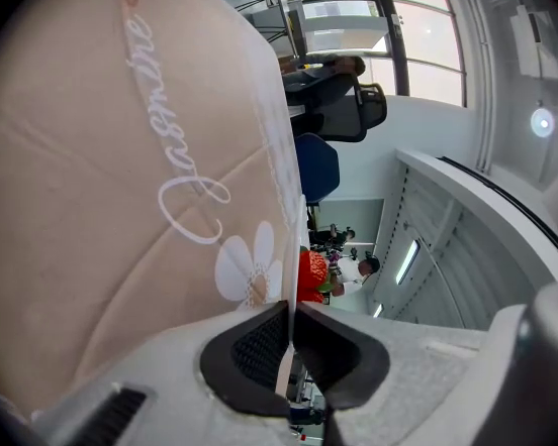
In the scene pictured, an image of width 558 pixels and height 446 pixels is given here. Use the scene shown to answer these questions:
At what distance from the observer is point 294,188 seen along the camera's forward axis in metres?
0.376

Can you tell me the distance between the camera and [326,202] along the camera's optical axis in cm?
392.4

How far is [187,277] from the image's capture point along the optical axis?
0.286 ft

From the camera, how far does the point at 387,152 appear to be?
2779 millimetres

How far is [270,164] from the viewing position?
229 mm

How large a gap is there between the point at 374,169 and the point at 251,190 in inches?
152.66

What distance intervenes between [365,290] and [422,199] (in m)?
3.831

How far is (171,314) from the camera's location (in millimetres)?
70

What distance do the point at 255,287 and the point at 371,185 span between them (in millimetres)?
4021

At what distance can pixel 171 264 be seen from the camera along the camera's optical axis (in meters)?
0.078

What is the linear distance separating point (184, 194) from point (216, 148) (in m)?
0.052

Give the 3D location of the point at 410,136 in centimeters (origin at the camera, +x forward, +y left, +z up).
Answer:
(239.5, -283.6, 194.0)

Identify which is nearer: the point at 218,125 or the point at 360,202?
the point at 218,125

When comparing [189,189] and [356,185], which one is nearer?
[189,189]

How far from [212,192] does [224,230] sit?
3.4 cm

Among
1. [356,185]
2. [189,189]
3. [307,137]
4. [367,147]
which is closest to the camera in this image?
[189,189]

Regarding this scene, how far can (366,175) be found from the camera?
3.218 m

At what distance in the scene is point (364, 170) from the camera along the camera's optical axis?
124.65 inches

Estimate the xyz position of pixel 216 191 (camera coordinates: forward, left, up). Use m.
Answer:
(0.121, 0.051, 0.026)

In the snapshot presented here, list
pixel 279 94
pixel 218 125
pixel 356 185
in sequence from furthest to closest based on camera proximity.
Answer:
pixel 356 185, pixel 279 94, pixel 218 125

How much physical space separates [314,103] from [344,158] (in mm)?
2768

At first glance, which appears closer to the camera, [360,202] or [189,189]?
[189,189]

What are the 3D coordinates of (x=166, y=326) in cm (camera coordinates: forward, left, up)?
(6.5, 6.4, -5.7)
